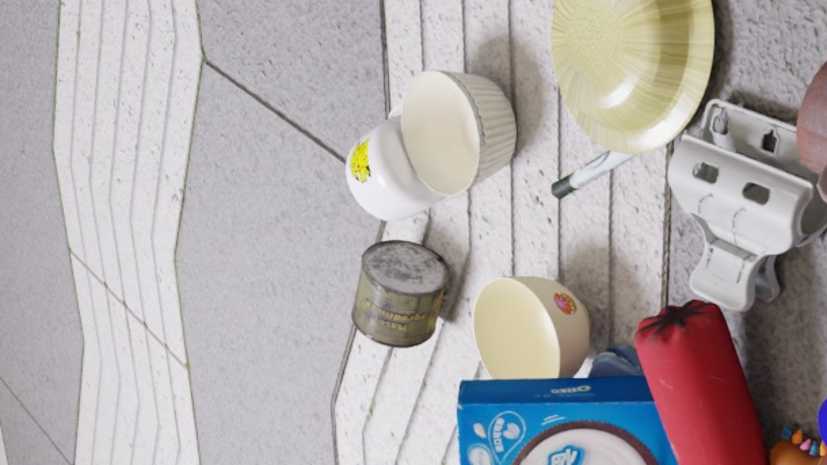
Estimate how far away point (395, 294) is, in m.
1.24
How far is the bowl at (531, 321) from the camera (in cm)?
113.0
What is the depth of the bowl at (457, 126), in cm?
114.7
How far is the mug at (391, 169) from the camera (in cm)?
121.3
